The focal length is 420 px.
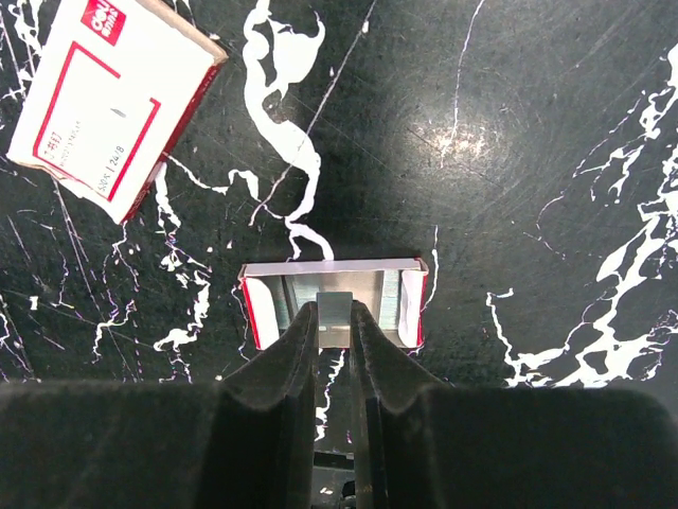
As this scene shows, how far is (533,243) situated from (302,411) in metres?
0.113

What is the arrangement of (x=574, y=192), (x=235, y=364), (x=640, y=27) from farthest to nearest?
(x=235, y=364), (x=574, y=192), (x=640, y=27)

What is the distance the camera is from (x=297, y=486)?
0.259ft

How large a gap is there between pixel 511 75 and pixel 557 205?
0.163 feet

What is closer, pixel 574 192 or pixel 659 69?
pixel 659 69

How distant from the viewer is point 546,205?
146mm

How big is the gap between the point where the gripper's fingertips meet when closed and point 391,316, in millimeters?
32

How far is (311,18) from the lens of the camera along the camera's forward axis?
11.7 centimetres

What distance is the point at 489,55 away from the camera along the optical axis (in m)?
0.121

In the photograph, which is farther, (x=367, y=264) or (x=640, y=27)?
(x=367, y=264)

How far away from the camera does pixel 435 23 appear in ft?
0.383

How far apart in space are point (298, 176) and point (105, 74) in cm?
6.3

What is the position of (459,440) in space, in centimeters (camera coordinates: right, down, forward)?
(1.0, 1.5, 3.3)

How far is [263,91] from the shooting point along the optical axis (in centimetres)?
12.8

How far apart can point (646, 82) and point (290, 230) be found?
0.122 metres

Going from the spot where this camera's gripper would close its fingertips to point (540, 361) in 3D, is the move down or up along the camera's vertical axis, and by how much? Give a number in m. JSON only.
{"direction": "down", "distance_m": 0.027}

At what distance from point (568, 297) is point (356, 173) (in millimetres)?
102

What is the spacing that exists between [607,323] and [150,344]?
0.663 ft

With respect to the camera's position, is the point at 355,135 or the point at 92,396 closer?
the point at 92,396

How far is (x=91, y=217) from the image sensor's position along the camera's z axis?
155 mm

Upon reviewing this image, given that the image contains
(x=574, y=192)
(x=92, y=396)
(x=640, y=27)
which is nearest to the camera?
(x=92, y=396)

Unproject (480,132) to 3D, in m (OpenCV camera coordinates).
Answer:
(0.045, -0.041, 0.133)

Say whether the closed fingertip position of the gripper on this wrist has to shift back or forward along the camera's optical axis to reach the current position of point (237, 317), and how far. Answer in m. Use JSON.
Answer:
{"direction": "forward", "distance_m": 0.031}

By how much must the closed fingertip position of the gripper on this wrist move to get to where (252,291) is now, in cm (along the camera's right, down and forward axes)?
(-3.1, -0.7, 0.9)

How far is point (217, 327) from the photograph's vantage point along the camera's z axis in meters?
0.183

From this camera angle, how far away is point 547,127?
13.1 cm

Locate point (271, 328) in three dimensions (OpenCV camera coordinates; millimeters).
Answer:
(-27, 28, 168)
